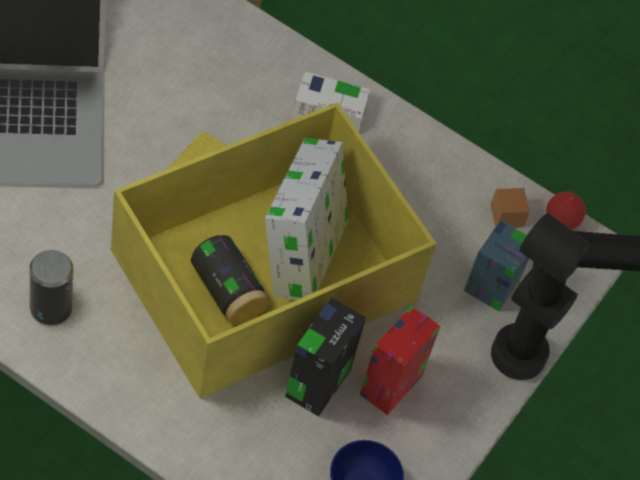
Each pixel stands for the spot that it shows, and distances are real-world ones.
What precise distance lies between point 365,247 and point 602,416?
3.385 ft

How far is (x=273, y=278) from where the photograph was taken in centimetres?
279.0

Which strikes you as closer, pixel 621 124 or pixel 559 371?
pixel 559 371

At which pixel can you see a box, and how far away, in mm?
(329,94), 3051 mm

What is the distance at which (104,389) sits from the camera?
9.027 feet

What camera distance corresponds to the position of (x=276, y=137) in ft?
9.405

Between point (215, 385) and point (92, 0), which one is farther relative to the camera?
point (92, 0)

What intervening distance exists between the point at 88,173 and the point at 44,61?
0.758ft

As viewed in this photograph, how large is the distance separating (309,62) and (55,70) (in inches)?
17.35

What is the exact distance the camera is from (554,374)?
12.502 feet

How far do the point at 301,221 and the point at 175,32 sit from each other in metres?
0.601

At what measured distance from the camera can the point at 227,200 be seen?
294.7 centimetres

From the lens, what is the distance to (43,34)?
301.7cm

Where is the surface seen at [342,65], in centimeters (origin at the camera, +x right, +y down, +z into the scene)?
(3.9, -30.5, 315.6)

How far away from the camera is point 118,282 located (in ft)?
9.376

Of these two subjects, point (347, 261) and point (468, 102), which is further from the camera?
point (468, 102)

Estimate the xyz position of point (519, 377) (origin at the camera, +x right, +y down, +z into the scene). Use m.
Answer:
(0.315, 0.217, 2.843)

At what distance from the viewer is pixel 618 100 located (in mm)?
4242
